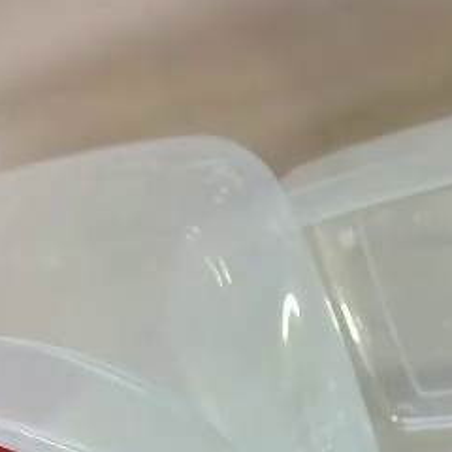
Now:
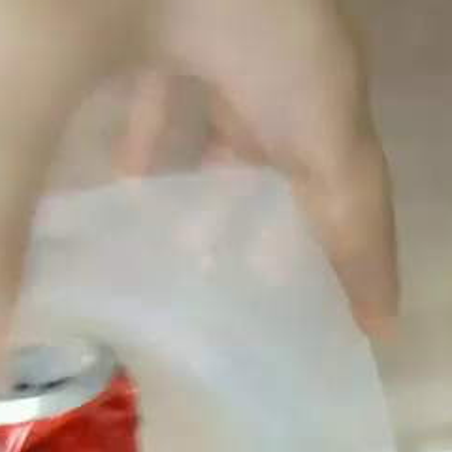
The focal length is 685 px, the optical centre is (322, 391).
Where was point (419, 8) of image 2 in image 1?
out of view
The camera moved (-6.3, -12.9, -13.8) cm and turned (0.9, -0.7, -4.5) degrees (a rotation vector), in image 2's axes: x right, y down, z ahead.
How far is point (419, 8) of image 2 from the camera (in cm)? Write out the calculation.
Match in image 1: out of view, so can't triangulate
Estimated depth: about 25.6 cm
